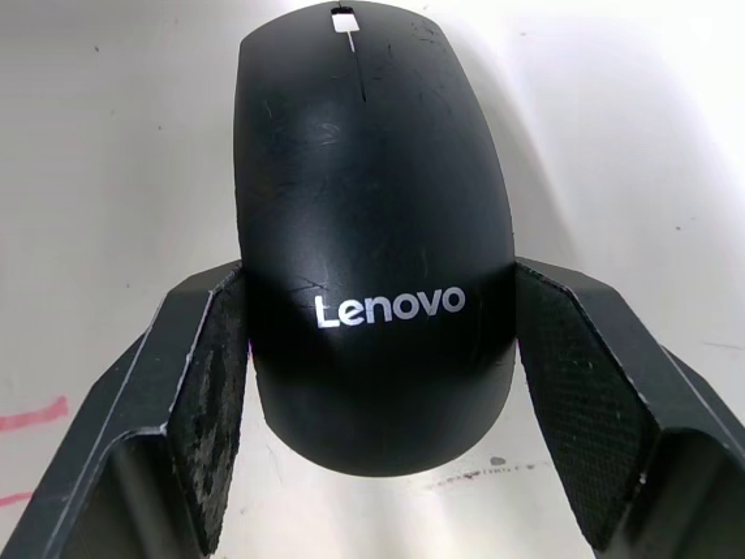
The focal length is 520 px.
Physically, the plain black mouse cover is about 9.7 centimeters in length.
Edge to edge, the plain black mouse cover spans 5.1 centimeters.
